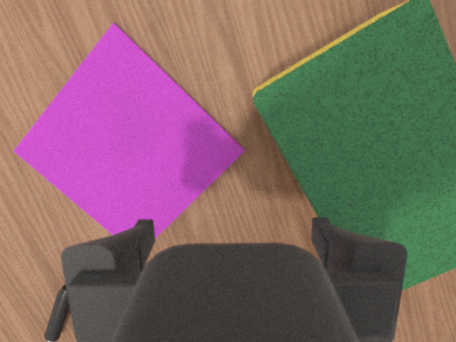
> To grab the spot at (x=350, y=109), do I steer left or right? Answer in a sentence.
It's right for the spot at (x=350, y=109).
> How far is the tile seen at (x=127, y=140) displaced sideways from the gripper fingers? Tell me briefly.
Close to 0.057 m left.
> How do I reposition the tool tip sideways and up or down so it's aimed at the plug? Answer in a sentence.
Shift 0.109 m left and 0.082 m down.
